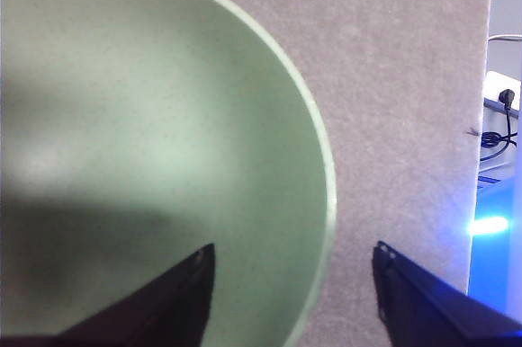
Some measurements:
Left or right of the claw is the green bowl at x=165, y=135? left
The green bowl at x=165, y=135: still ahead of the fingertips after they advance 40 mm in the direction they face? Yes
